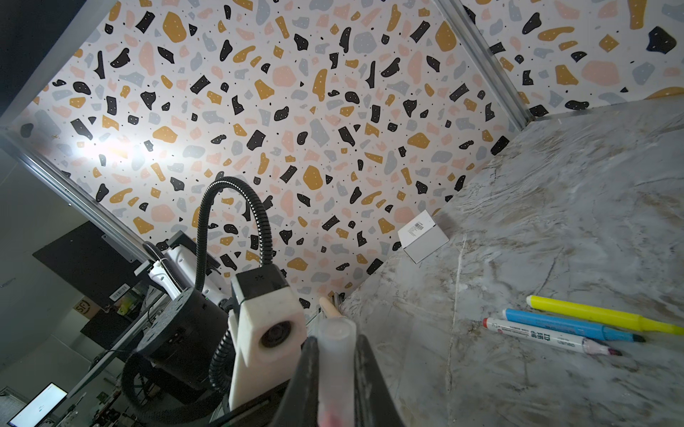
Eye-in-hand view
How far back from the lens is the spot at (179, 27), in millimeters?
611 mm.
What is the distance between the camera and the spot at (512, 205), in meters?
0.47 m.
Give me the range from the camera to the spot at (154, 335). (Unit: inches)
7 in.
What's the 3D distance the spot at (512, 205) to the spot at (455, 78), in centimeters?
38 cm.
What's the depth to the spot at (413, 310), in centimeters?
47 cm.
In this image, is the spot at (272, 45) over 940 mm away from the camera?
No.
